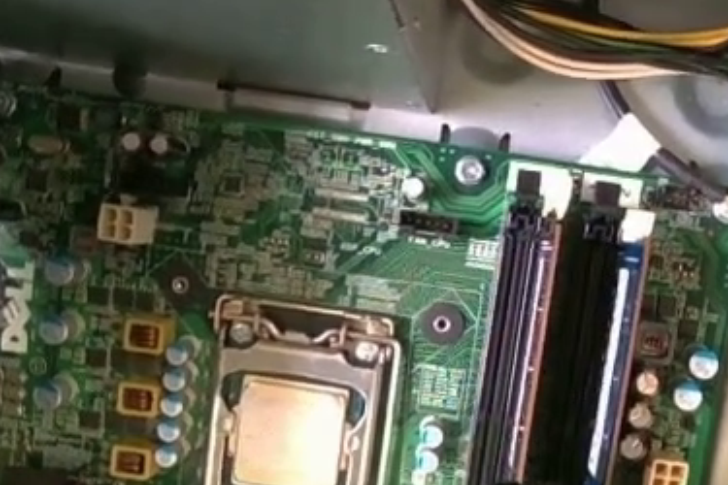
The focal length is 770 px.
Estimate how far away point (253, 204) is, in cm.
21.5
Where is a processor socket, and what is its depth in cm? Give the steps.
Pixel: (309, 377)
Endpoints: (213, 411), (388, 434)
Size in the image = √((388 - 213)² + (434 - 411)²) = 177 px
Real size ≈ 5.0 cm
Depth = focal length × real size / size in the image = 770 × 5.0 / 177 = 21.8 cm
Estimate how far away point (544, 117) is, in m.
0.22
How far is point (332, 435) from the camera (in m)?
0.21
